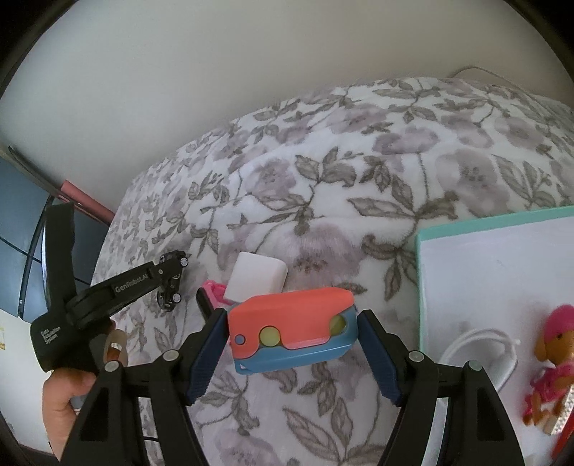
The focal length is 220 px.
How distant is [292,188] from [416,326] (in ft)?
0.56

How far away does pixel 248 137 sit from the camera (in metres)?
0.32

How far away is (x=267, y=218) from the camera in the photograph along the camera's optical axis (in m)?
0.22

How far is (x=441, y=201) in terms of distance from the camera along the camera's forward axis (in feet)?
0.48

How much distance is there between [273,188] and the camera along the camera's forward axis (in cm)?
23.5

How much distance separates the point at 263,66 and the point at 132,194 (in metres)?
0.55

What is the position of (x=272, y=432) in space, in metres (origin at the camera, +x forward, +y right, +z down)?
(0.138, -0.015, 0.149)

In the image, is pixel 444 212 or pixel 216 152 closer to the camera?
pixel 444 212

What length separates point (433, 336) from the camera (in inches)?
4.55

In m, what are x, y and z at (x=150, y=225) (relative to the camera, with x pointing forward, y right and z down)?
(0.377, -0.283, -0.055)

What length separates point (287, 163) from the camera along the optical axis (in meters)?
0.24

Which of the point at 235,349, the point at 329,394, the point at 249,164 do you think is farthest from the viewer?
the point at 249,164

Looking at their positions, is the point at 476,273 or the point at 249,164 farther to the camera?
the point at 249,164

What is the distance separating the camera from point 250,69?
288 millimetres

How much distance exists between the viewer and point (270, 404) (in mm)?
150

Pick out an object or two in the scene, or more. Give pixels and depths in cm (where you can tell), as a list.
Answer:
- plain wall (251, 72): 29.3 cm
- coral-and-blue block toy (292, 332): 10.7 cm
- coiled white cable (481, 350)
- teal-rimmed white box (418, 272)
- pink-dressed doll (551, 362)
- white rectangular block (257, 274): 16.8 cm

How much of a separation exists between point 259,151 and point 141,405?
417mm

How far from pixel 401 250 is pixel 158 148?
0.68 meters
